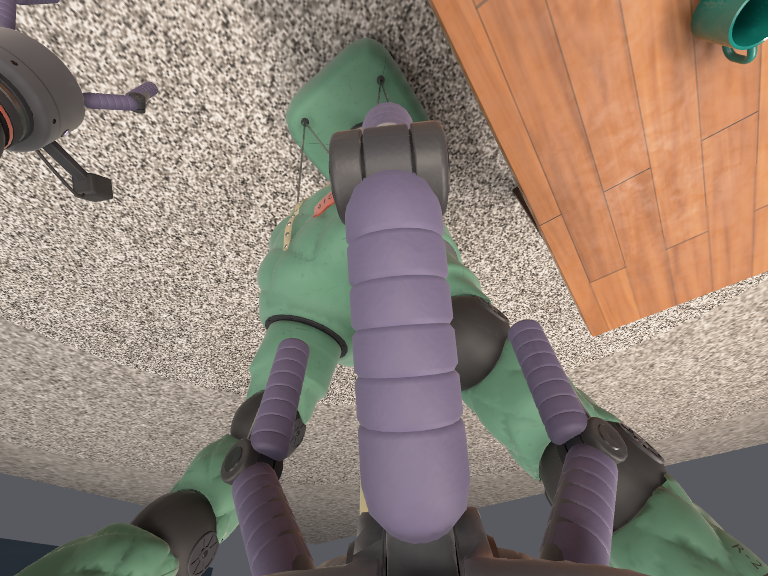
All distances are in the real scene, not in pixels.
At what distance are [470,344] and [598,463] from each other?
28.4 cm

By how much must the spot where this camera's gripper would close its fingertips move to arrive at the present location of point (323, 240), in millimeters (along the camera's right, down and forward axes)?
(-105, -77, 428)

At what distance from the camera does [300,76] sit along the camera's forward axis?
1.279 metres

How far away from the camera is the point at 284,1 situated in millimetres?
1132

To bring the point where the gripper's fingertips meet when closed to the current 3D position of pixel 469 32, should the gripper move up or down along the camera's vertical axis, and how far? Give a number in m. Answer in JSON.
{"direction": "up", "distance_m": 0.399}

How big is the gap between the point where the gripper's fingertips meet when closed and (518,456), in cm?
30.7

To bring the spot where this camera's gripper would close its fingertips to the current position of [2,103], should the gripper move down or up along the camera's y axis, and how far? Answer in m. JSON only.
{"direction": "up", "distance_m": 0.135}

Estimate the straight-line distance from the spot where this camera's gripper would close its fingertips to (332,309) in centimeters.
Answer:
48.6

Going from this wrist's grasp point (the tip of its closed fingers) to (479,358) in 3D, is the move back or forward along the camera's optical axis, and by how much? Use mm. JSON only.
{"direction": "forward", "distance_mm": 248}

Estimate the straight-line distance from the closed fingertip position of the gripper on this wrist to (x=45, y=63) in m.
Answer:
0.369

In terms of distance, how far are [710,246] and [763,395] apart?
3567 mm

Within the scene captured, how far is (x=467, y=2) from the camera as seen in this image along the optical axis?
513 mm

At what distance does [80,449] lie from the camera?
3336 mm

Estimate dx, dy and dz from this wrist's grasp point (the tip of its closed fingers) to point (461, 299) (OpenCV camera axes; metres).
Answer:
(0.087, 0.015, 0.285)

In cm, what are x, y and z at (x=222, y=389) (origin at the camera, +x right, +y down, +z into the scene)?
(-126.6, 79.6, 270.1)

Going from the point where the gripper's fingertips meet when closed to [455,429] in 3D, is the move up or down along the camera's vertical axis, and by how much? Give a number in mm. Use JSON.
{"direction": "down", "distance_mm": 17}

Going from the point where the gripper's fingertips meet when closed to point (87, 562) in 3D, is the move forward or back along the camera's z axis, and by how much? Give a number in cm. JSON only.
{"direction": "forward", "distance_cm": 17.6}

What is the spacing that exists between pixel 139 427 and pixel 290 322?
340.1 cm

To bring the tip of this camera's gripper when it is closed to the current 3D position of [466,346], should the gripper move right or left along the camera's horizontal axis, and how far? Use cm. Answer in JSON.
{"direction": "right", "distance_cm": 8.4}

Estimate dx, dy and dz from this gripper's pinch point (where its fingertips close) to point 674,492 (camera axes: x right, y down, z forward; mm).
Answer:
(224, 163, 141)
